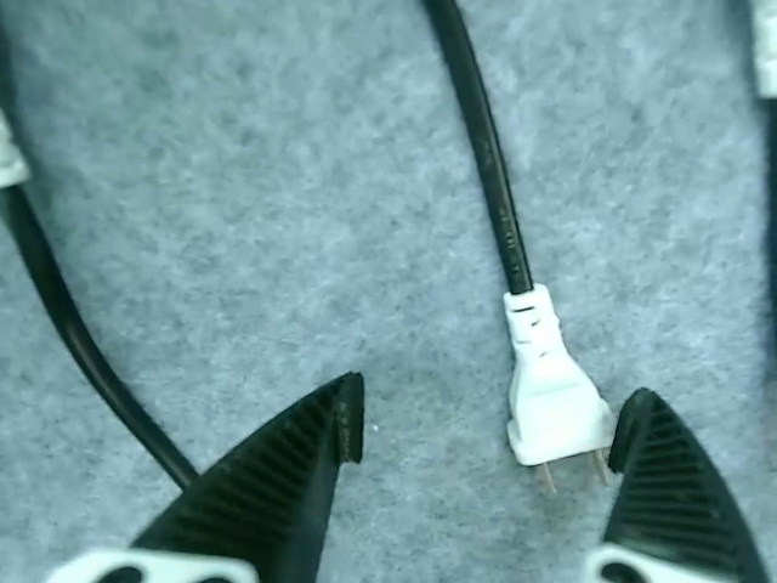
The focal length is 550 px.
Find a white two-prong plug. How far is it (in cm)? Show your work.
Pixel: (560, 415)
Opposite edges: (529, 291), (568, 455)
Size in pixels = √((568 - 529)² + (455 - 291)²) = 169 px
True size ≈ 3.9 cm
Depth = focal length · true size / size in pixels = 550 · 3.9 / 169 = 12.7 cm
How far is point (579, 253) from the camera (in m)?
0.120
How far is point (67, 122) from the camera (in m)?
0.112
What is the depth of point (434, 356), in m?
0.130
